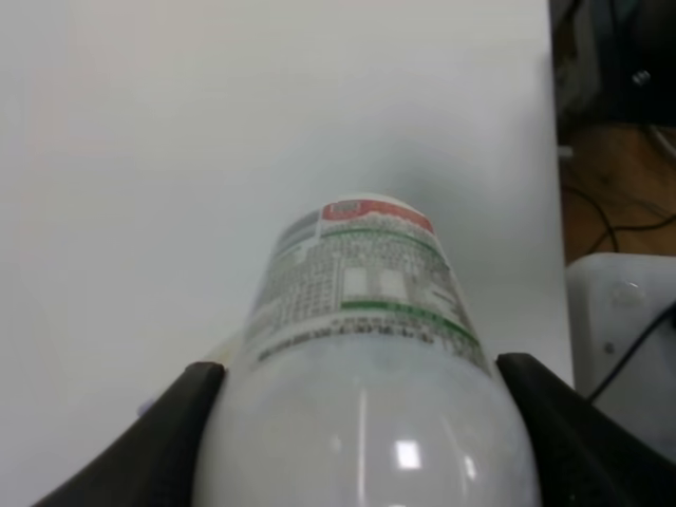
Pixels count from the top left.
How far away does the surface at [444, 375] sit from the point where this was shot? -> approximately 3.4 inches
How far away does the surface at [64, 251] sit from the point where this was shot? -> approximately 14.8 inches
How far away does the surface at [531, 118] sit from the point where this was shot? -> approximately 17.9 inches
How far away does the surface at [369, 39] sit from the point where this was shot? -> approximately 18.0 inches
